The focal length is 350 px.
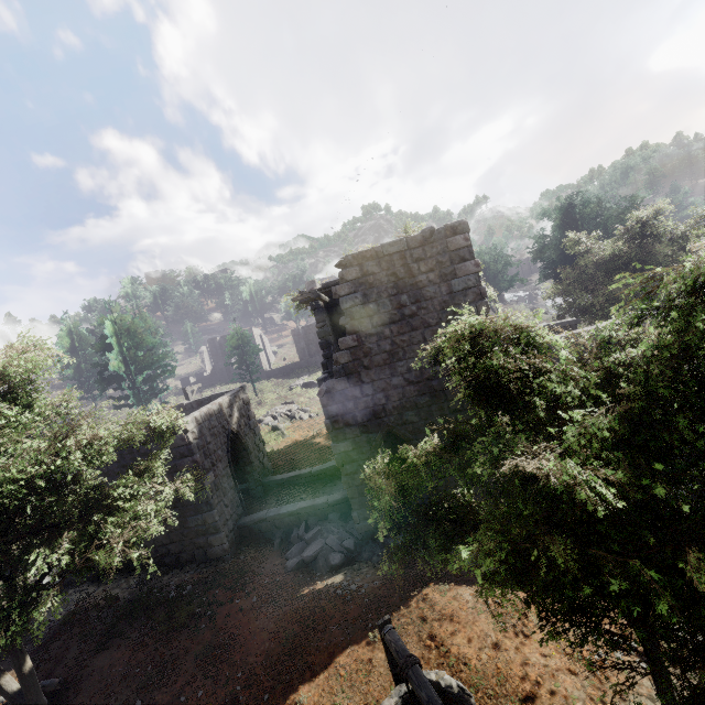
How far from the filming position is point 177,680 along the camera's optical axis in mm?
8242

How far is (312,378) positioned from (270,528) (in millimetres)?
27117

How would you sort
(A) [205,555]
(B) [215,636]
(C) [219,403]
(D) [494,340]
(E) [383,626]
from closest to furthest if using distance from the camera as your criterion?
(D) [494,340], (E) [383,626], (B) [215,636], (A) [205,555], (C) [219,403]

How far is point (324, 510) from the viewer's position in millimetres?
13328

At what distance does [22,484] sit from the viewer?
641 cm

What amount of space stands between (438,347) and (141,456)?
1139cm

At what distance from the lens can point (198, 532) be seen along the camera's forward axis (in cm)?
1248

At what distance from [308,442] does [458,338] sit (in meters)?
18.9

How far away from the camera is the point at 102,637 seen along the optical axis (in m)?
9.79

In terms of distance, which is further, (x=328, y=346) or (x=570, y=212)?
(x=570, y=212)

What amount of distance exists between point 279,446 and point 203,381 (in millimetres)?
28215

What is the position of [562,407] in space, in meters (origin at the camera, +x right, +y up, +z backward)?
(2.80, -0.73, -4.71)

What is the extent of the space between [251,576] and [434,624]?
20.0 feet

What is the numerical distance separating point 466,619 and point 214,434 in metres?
10.3

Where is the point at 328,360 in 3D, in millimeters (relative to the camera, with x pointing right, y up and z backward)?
(-967, -337, -14398)

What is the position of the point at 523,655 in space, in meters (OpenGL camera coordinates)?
(3.47, -6.15, -7.14)

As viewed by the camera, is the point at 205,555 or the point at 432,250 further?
the point at 205,555

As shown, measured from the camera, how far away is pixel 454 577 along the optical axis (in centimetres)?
972

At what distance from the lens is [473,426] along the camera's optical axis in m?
6.17

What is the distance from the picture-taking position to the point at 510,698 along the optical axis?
258 inches

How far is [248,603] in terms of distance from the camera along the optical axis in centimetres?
1020

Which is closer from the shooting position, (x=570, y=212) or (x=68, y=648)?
(x=68, y=648)

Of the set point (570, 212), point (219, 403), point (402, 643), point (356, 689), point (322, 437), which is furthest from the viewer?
point (570, 212)
